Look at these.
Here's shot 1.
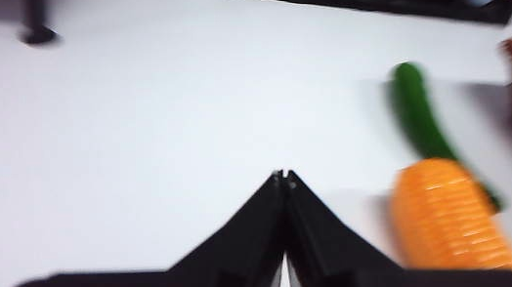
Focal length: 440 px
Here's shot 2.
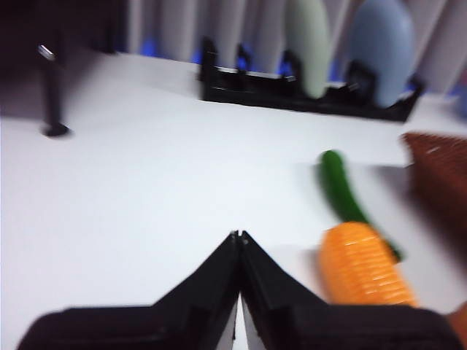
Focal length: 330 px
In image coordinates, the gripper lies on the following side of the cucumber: left.
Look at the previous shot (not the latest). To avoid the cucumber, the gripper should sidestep left.
